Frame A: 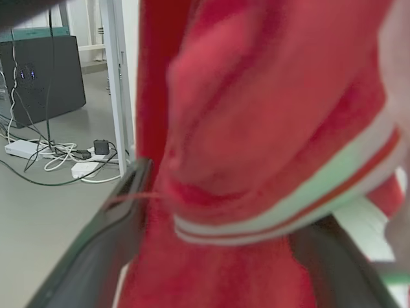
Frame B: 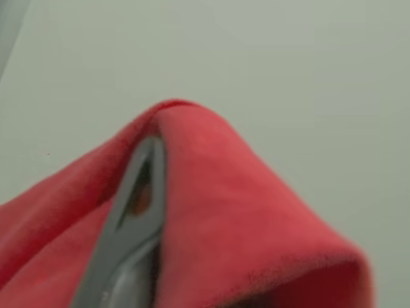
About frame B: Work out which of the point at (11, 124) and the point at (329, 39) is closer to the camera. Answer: Closer: the point at (11, 124)
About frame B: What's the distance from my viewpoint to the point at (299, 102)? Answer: Around 0.74 m.
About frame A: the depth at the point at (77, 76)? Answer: About 2.17 m from the camera.
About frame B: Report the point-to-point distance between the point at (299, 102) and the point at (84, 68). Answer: I get 0.33 m.
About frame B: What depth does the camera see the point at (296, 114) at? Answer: I'd say 0.75 m.
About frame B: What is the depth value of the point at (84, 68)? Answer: That's 0.57 m.
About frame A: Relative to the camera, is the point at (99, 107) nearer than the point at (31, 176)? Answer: No.
